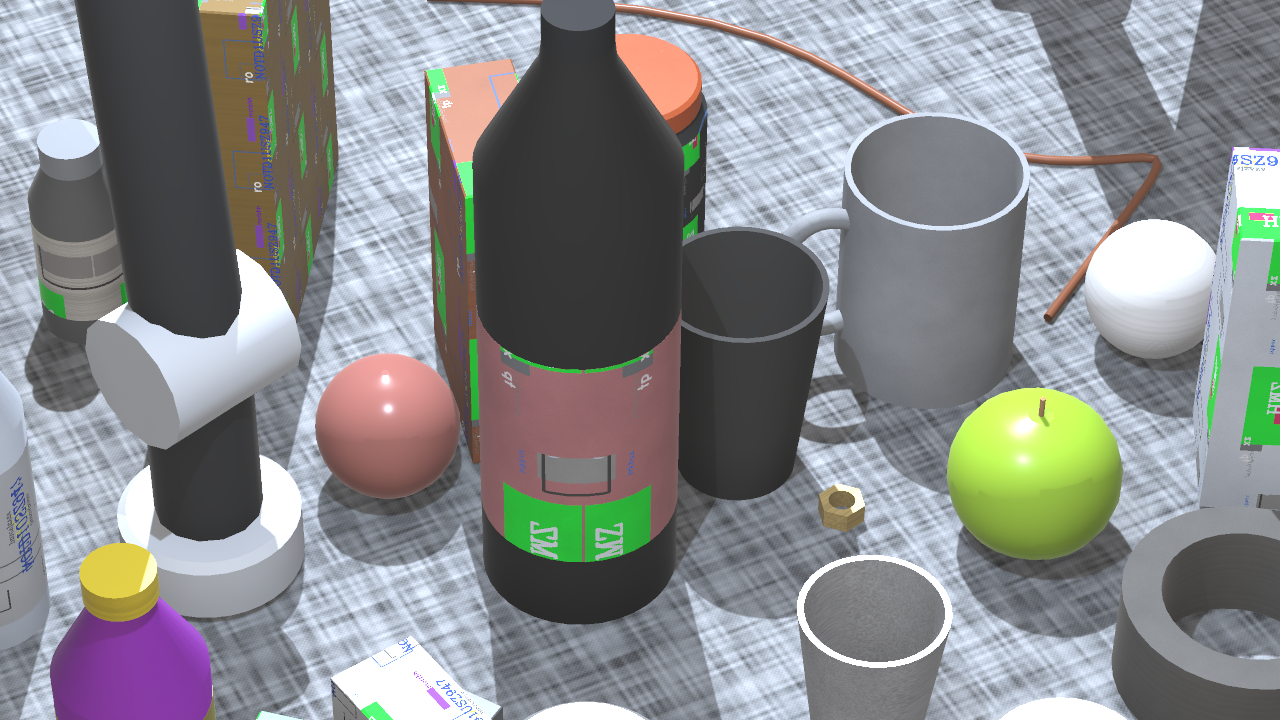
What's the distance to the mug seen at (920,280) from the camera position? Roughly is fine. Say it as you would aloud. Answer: one hundred seventy-one centimetres
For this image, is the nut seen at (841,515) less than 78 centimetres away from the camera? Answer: no
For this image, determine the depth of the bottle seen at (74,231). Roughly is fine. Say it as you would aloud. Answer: one hundred seventy-five centimetres
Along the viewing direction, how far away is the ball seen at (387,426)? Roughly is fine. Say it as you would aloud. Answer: one hundred sixty-seven centimetres
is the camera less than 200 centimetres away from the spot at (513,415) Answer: yes
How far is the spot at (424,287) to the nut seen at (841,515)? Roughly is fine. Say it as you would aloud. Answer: twenty-six centimetres
